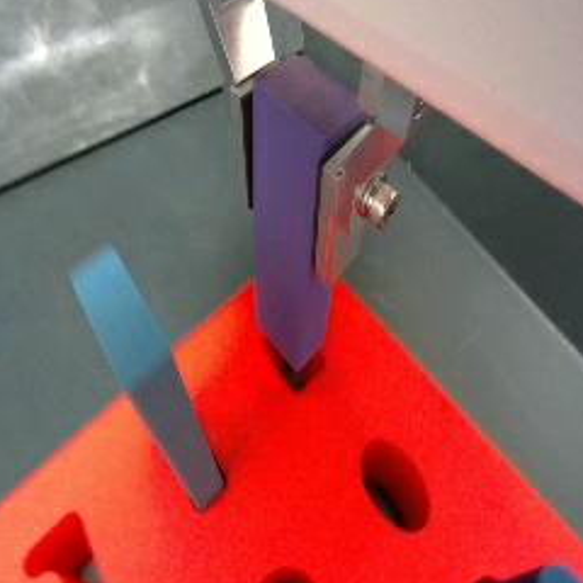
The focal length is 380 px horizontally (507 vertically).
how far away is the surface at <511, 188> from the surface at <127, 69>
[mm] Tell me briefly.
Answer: 370 millimetres or so.
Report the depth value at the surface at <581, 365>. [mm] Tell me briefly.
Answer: The depth is 269 millimetres.
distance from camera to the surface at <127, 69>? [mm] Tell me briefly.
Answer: The depth is 388 millimetres.
